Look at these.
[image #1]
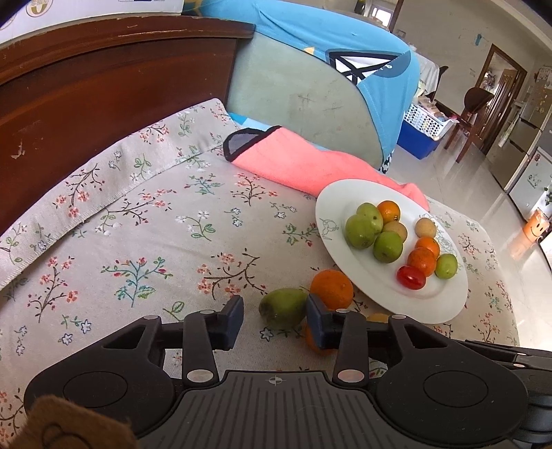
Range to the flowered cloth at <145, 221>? Around 20.8 centimeters.
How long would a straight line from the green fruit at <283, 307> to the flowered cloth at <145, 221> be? Around 14.3 centimeters.
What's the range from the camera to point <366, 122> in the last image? Around 37.6 centimeters.
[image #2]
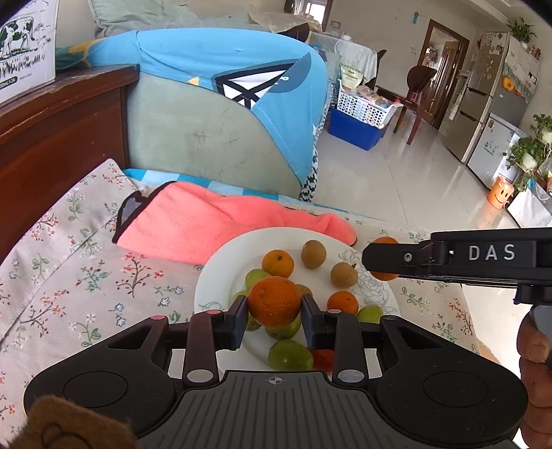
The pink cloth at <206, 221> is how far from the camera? Around 27.6 centimeters.
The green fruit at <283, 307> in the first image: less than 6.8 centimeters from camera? No.
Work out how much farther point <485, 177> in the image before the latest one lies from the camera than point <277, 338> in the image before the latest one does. Around 184.4 centimeters.
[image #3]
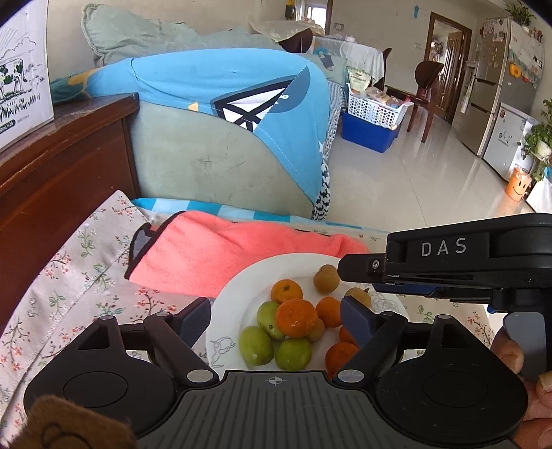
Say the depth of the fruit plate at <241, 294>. Around 25.2 centimeters.
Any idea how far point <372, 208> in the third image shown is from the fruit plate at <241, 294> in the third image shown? Around 91.6 centimeters.
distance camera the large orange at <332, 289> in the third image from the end Around 17.7 centimeters.
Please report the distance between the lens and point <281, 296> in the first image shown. Around 16.4 centimeters.
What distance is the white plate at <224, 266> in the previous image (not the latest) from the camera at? Around 24.8 centimeters.
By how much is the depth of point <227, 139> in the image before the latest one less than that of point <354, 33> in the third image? 266.5 centimeters.
